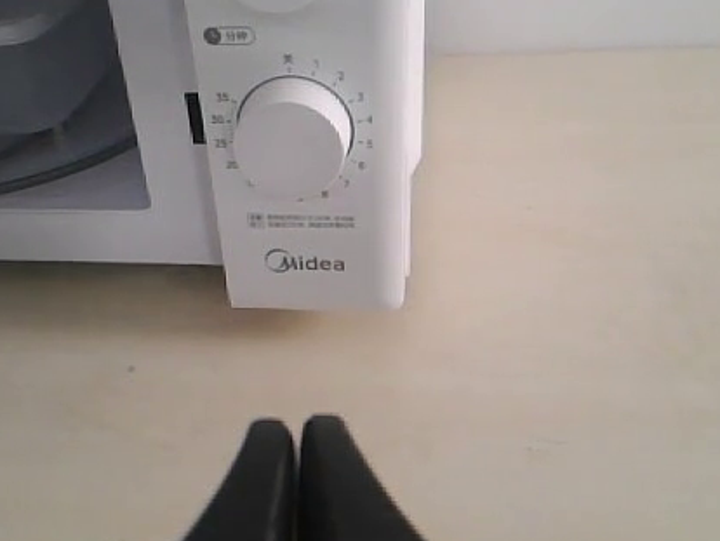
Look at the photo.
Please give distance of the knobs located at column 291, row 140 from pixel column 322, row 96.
2.0 cm

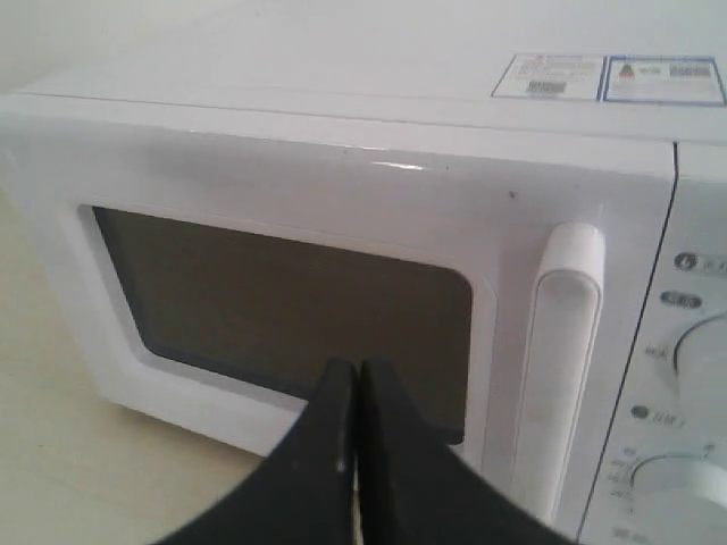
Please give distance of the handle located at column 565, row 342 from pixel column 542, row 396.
2.8 cm

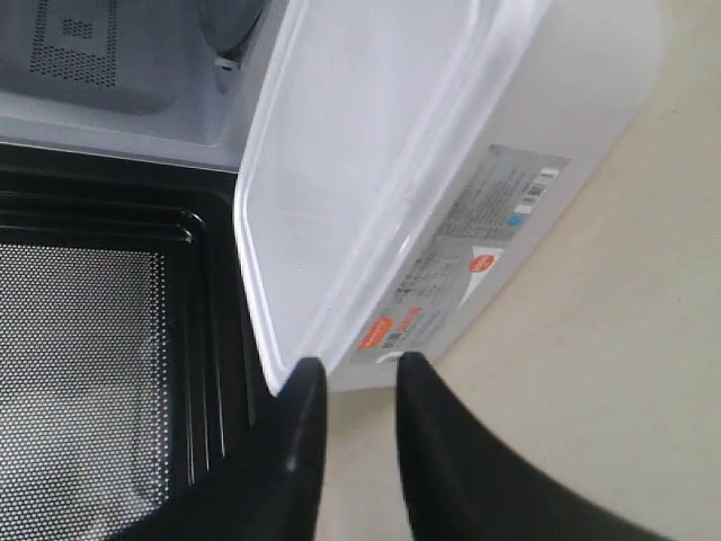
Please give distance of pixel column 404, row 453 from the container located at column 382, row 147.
9.6 cm

